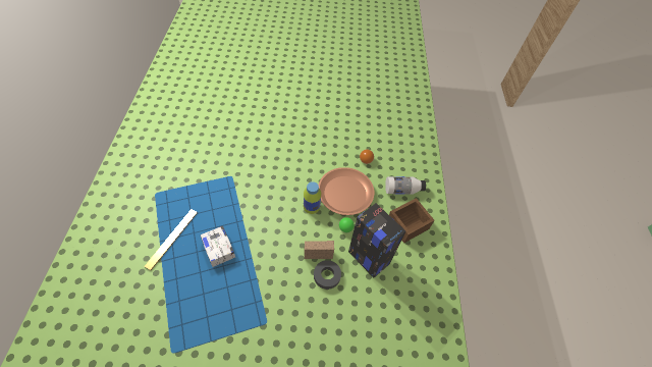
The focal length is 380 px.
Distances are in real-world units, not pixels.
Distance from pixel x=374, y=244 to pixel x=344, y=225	16 centimeters
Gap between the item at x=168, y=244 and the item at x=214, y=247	6 centimeters
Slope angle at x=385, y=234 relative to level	1 degree
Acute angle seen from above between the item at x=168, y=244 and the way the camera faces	21 degrees
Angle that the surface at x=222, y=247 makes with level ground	0 degrees
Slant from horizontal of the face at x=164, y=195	0 degrees
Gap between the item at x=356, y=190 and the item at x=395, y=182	4 centimeters
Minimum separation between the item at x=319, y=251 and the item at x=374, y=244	4 centimeters
